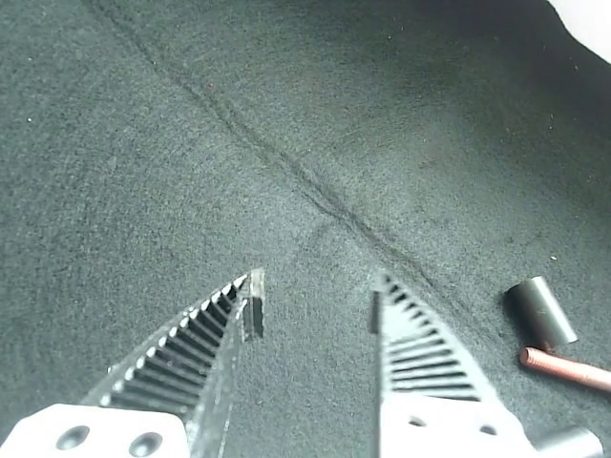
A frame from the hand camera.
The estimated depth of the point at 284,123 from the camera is 21.9 cm.
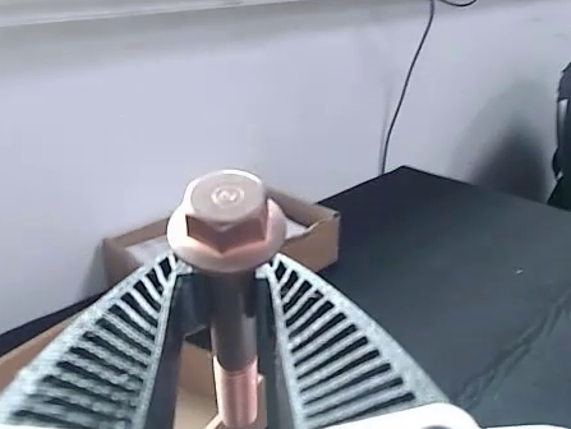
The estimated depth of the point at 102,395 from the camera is 8.8 cm.
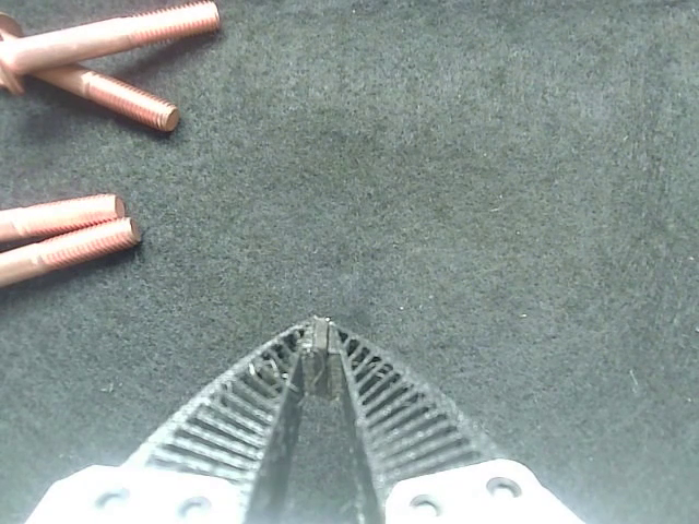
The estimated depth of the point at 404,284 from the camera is 15.2 cm.
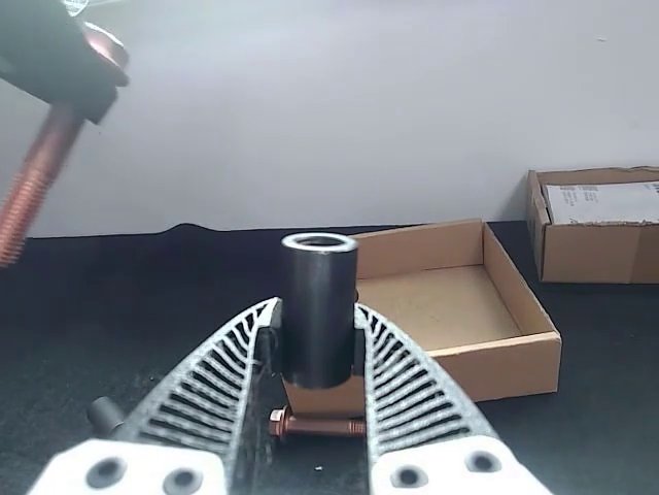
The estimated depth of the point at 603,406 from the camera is 25.8 cm.
